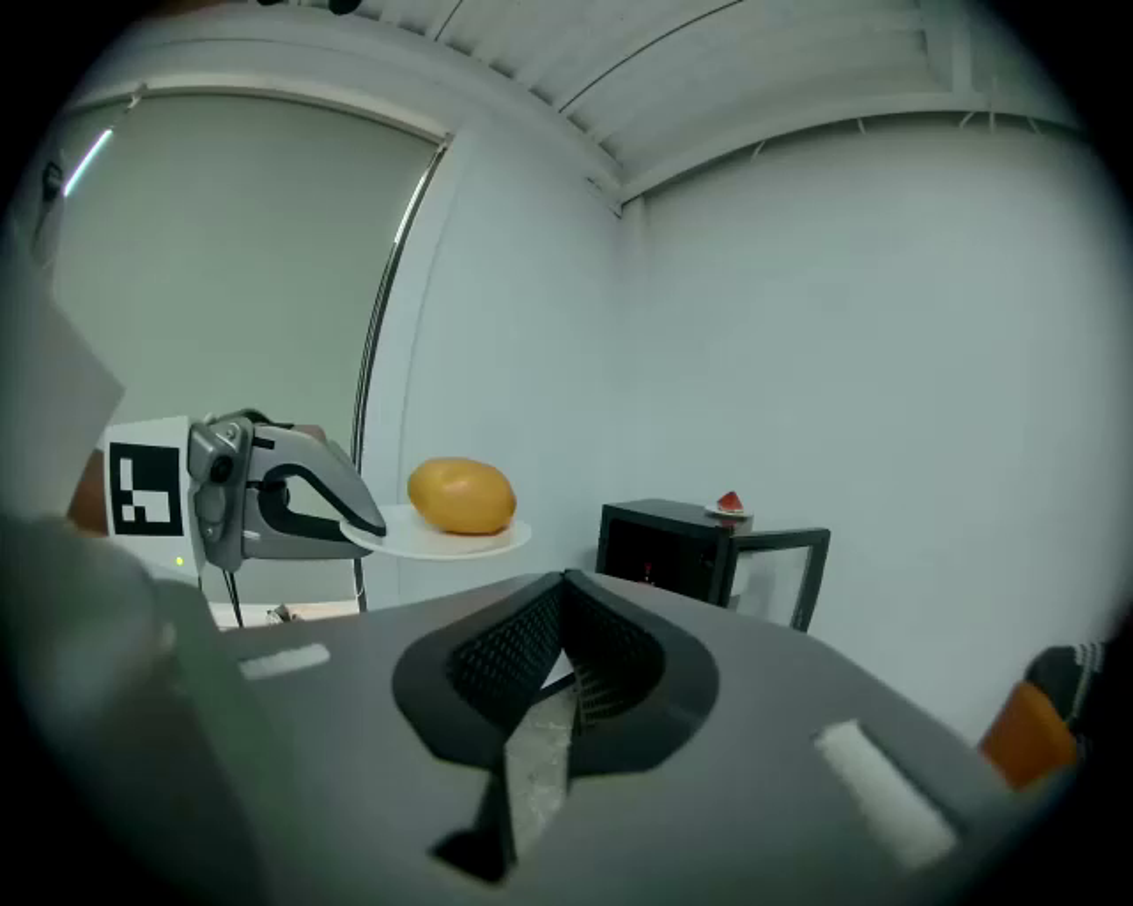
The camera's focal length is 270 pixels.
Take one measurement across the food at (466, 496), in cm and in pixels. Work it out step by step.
Actual size: about 8.5 cm
Edges: (409, 496), (516, 496)
Apparent size = 516 - 409 = 107 px
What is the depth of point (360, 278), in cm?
57.9
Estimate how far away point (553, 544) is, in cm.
102.3
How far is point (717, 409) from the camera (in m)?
1.008
